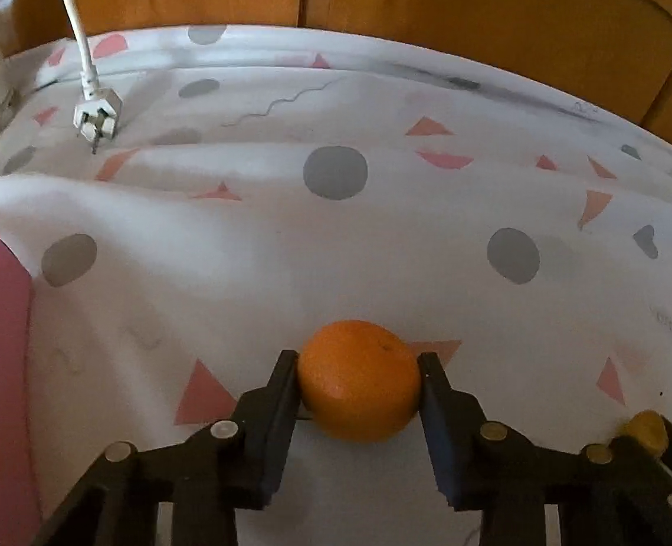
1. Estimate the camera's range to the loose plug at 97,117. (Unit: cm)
Approx. 17.3 cm.
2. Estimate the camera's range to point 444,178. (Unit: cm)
Approx. 17.2 cm.
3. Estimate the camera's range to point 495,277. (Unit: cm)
Approx. 16.2 cm.
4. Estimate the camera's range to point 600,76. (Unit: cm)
Approx. 24.4 cm.
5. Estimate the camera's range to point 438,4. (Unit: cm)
Approx. 22.4 cm.
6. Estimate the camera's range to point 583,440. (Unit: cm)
Approx. 12.0 cm.
